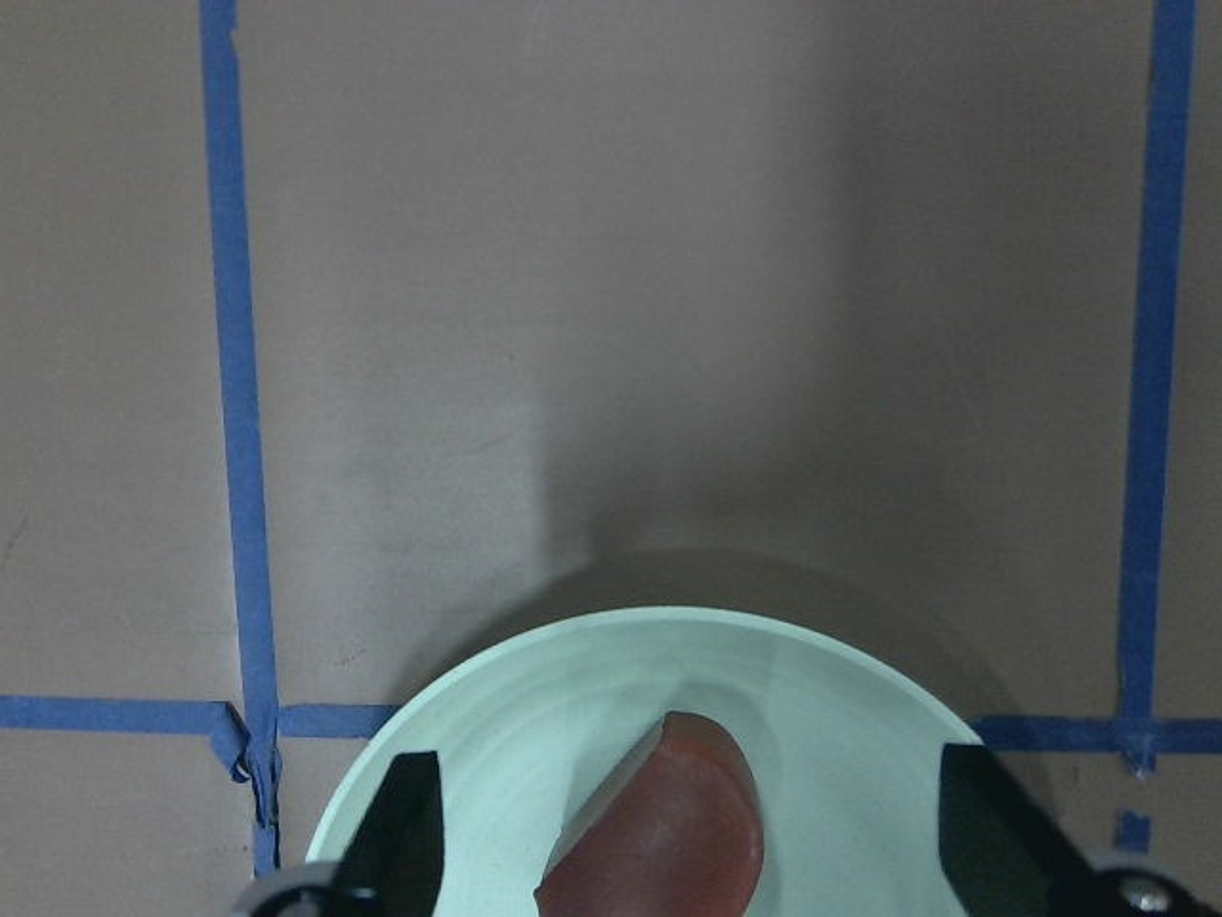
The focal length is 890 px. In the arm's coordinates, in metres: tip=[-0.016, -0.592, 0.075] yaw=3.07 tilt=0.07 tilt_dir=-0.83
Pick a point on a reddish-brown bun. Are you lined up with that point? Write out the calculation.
Reddish-brown bun: pixel (657, 831)
Where the gripper would land: (680, 665)
Error right in the image ≈ -0.006 m
Error up in the image ≈ -0.030 m
Image right, in the arm's axes = (cos(yaw), sin(yaw)) = (cos(3.07), sin(3.07)) = (-0.997, 0.072)
Image up, in the arm's axes = (-sin(yaw), cos(yaw)) = (-0.072, -0.997)
Move = error right · image right + error up · image up = -0.006 · (-0.997, 0.072) + (-0.030) · (-0.072, -0.997) = (0.008, 0.029) m
Target = tip + move = (-0.016, -0.592) + (0.008, 0.029) = (-0.008, -0.563) m
Length of the move = √(0.008² + 0.029²) = 0.030 m
Lined up (within 0.02 m)? 0.030 ≥ 0.02, so no
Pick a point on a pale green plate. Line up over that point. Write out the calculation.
Pale green plate: pixel (839, 677)
Where the gripper would land: (680, 665)
Error right in the image ≈ 0.039 m
Error up in the image ≈ -0.001 m
Image right, in the arm's axes = (cos(yaw), sin(yaw)) = (cos(3.07), sin(3.07)) = (-0.997, 0.072)
Image up, in the arm's axes = (-sin(yaw), cos(yaw)) = (-0.072, -0.997)
Move = error right · image right + error up · image up = 0.039 · (-0.997, 0.072) + (-0.001) · (-0.072, -0.997) = (-0.039, 0.004) m
Target = tip + move = (-0.016, -0.592) + (-0.039, 0.004) = (-0.055, -0.588) m
Length of the move = √((-0.039)² + 0.004²) = 0.039 m
Lined up before the move (within 0.02 m)? 0.039 ≥ 0.02, so no
